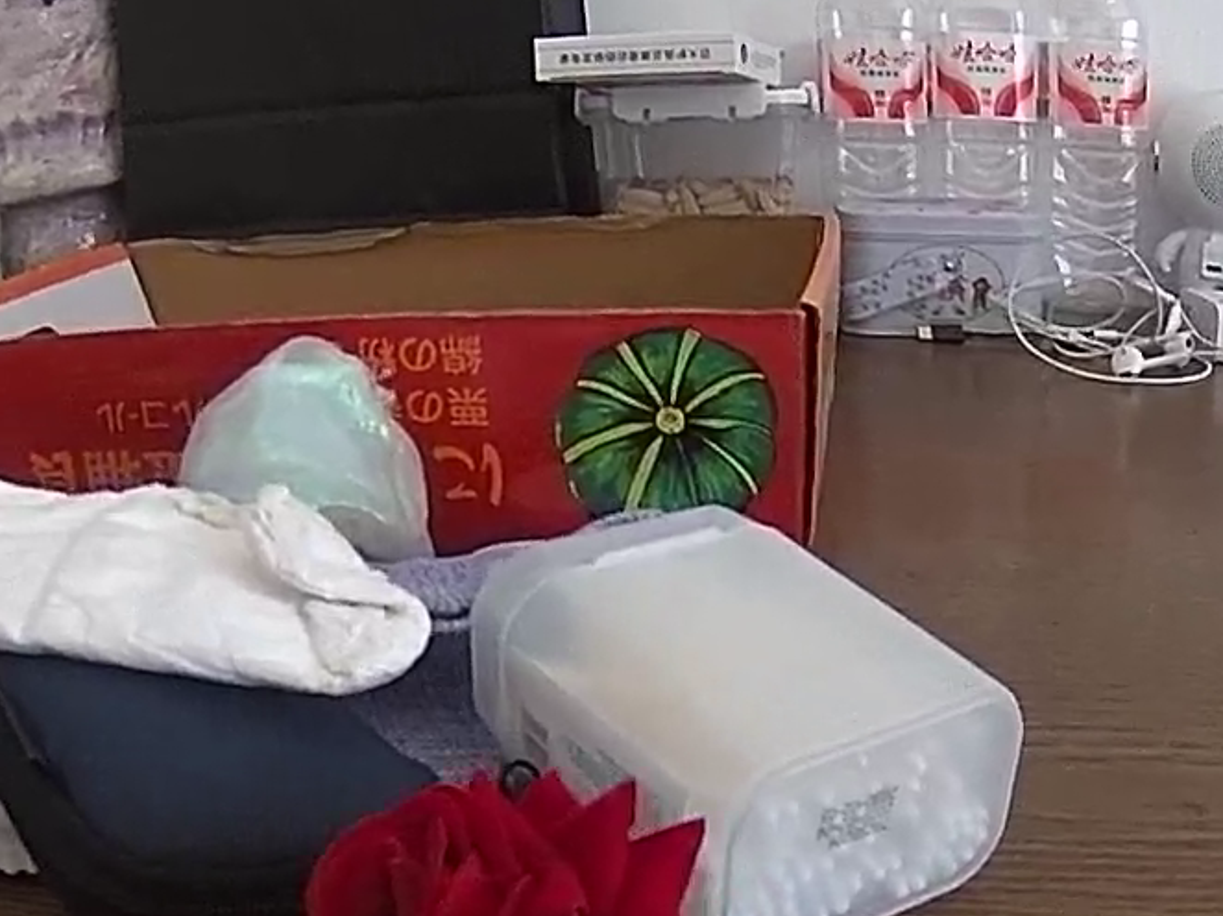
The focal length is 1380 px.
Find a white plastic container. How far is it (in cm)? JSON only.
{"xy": [693, 662], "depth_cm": 21.7}
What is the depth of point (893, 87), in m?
0.666
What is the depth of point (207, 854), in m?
0.199
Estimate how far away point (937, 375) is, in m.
0.565
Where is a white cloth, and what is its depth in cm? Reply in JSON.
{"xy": [170, 578], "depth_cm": 24.7}
